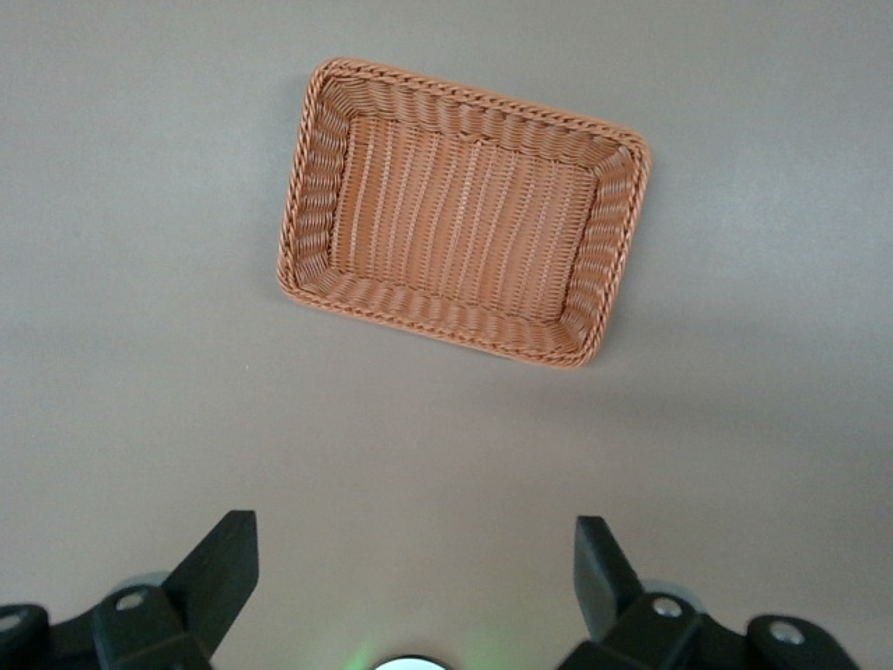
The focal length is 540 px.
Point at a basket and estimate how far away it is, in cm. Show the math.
Position in the image: (461, 215)
Endpoints: (293, 171), (625, 257)
Apparent size = sqrt((625 - 293)^2 + (257 - 171)^2) = 343 px
Actual size ≈ 34.4 cm
Distance from the camera = focal length * actual size / apparent size = 540 * 34.4 / 343 = 54.2 cm
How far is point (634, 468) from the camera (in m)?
0.652
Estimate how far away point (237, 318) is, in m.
0.637
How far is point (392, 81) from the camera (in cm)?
52.4
